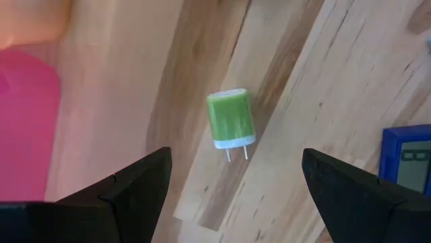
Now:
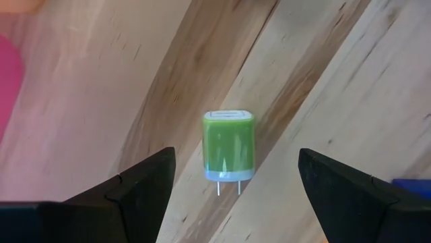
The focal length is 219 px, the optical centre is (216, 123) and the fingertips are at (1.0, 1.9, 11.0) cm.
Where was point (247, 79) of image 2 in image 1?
[239, 61]
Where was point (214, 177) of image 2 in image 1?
[222, 145]
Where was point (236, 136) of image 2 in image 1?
[234, 109]
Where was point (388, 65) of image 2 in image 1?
[362, 28]
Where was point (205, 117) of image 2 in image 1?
[208, 98]
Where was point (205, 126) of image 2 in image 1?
[209, 105]
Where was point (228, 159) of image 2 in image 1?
[231, 128]
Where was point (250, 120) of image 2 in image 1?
[244, 95]
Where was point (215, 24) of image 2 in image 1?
[205, 20]
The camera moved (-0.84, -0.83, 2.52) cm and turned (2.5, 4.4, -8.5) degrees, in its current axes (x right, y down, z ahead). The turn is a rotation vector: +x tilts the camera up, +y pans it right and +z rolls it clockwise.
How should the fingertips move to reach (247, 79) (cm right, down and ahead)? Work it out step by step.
Match in image 1: (239, 61)
Lens distortion: small
Without the rotation = (239, 61) rotated by (-2.5, -4.4, 8.5) degrees = (230, 74)
Shift in x = 230 − 247 = -17 px
Pixels from centre = 230 − 216 = 14 px
Depth = (focal length × move right − pixels from centre × move ahead) ÷ shift = (219 × (-0.84) − 14 × 2.52) ÷ (-17) = (-183.96 − 35.28) ÷ (-17) = -219.24 ÷ (-17) = 12.9 cm
Right of the camera = (x − centre x) × depth ÷ focal length = (247 − 216) × 12.9 ÷ 219 = 1.8 cm
Down from the camera = (y − centre y) × depth ÷ focal length = (79 − 123) × 12.9 ÷ 219 = -2.6 cm
From the fingertips = (right, down, depth) − fingertips = (1.8, -2.6, 12.9) − (1.0, 1.9, 11.0) = (0.8, -4.5, 1.9) cm
Between the fingers? no
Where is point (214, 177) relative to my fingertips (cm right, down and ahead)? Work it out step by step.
Match in image 1: (222, 145)
Lens distortion: small
Without the rotation = (222, 145) rotated by (-2.5, -4.4, 8.5) degrees = (201, 154)
Shift in y = 154 − 177 = -23 px
Pixels from centre = 154 − 123 = 31 px
Depth = (focal length × move down − pixels from centre × move ahead) ÷ shift = (219 × (-0.83) − 31 × 2.52) ÷ (-23) = (-181.77 − 78.12) ÷ (-23) = -259.89 ÷ (-23) = 11.3 cm
Right of the camera = (x − centre x) × depth ÷ focal length = (214 − 216) × 11.3 ÷ 219 = -0.1 cm
Down from the camera = (y − centre y) × depth ÷ focal length = (177 − 123) × 11.3 ÷ 219 = 2.8 cm
From the fingertips = (right, down, depth) − fingertips = (-0.1, 2.8, 11.3) − (1.0, 1.9, 11.0) = (-1.1, 0.9, 0.3) cm
Between the fingers? yes
